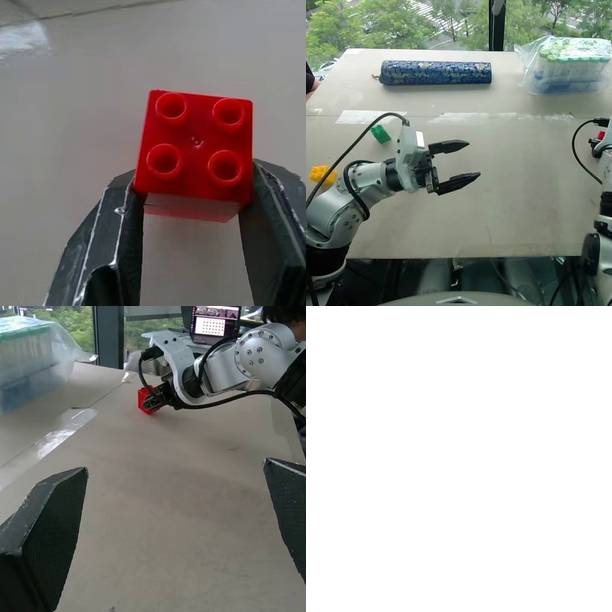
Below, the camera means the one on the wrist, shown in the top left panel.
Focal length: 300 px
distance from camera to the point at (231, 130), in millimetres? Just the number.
81

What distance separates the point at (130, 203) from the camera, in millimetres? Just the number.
74

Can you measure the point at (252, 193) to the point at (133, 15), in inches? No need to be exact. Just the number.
5

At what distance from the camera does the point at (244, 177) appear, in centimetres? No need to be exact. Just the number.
8

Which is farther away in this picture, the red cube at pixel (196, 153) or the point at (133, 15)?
point at (133, 15)

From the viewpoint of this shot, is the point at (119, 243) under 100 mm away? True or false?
true

